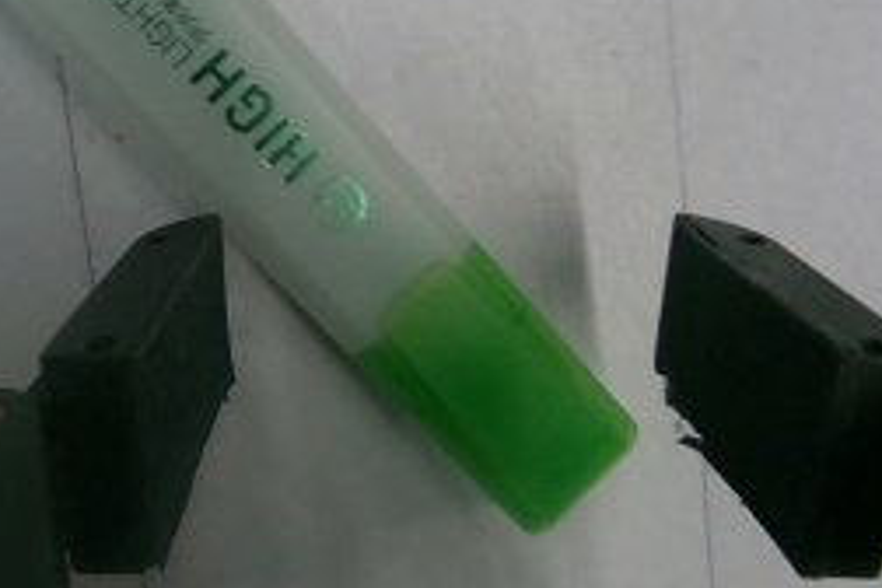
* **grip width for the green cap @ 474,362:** 0.022 m
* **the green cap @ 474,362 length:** 0.039 m
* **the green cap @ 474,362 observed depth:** 0.105 m
